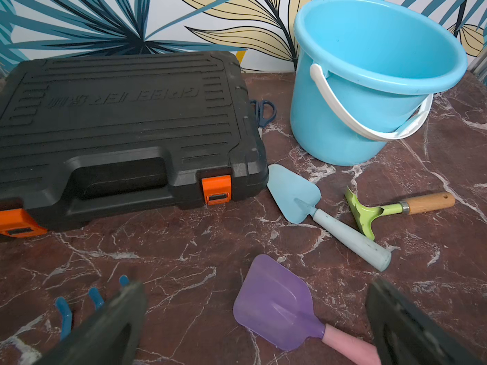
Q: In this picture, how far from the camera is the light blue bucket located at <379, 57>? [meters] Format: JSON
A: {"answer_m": 0.397}
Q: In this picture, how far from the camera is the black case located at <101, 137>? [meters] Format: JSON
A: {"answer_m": 0.298}
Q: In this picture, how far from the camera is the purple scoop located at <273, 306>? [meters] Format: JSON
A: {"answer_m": 0.267}
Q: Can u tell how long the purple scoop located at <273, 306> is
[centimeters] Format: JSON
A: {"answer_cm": 10.1}
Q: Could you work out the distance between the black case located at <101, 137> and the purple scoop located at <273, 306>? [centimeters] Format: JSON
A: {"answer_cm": 28.9}
